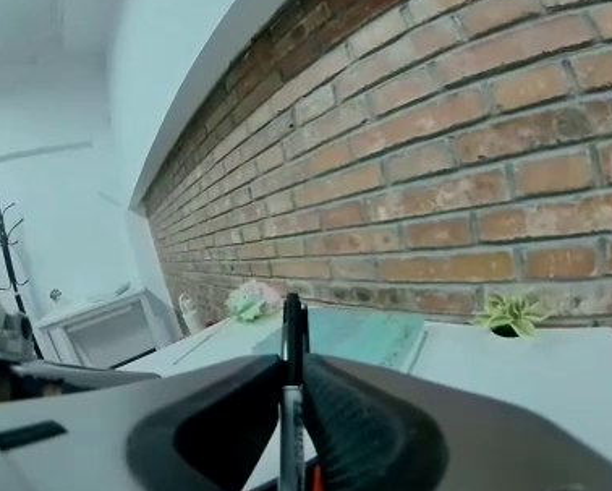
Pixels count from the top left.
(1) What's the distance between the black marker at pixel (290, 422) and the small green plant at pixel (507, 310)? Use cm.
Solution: 29.5 cm
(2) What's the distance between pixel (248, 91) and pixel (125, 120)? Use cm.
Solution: 125.2 cm
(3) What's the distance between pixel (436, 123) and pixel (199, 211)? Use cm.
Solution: 95.6 cm
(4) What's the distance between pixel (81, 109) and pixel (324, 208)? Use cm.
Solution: 269.4 cm
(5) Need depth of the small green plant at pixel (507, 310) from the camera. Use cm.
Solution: 25.1 cm
